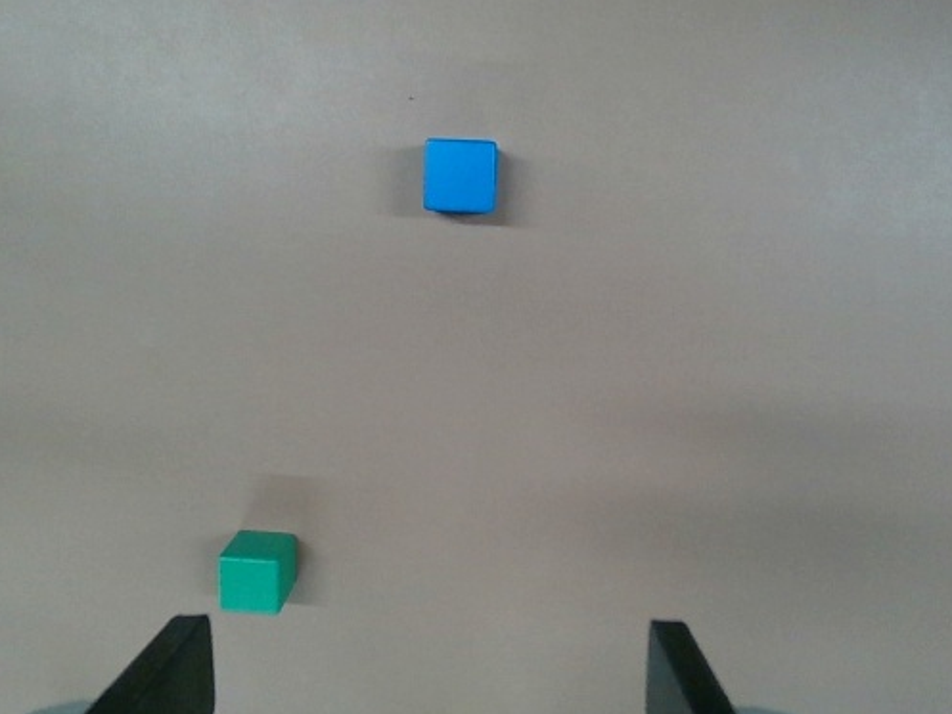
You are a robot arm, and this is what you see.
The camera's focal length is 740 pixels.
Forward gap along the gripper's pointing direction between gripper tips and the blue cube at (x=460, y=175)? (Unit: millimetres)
378mm
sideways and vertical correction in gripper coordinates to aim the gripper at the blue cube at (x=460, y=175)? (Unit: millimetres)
left by 5mm and up by 153mm
